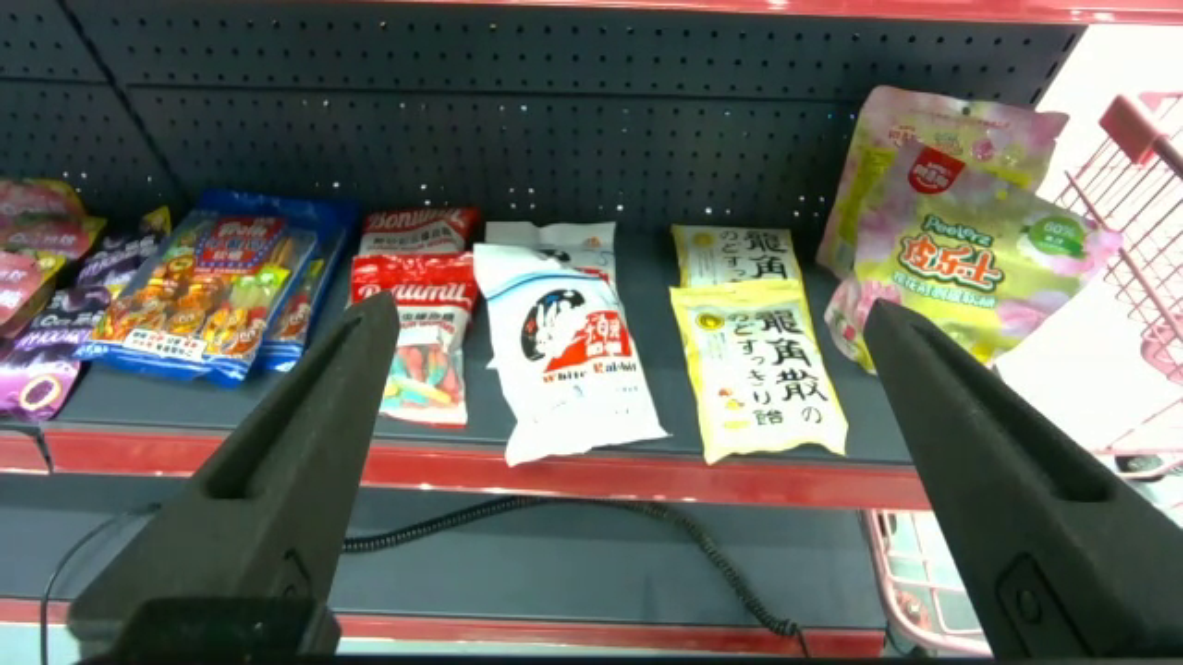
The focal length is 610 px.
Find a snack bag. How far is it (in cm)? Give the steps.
Position in the image: (564, 348)
Endpoints: (553, 259), (587, 450)
Size in the image = √((587 - 553)² + (450 - 259)²) = 194 px
True size ≈ 16.1 cm
Depth = focal length × true size / size in the image = 610 × 16.1 / 194 = 50.6 cm
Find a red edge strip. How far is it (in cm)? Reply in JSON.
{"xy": [457, 628], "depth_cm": 72.3}
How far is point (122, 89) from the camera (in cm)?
54.6
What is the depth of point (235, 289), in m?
0.524
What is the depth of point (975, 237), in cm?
43.6
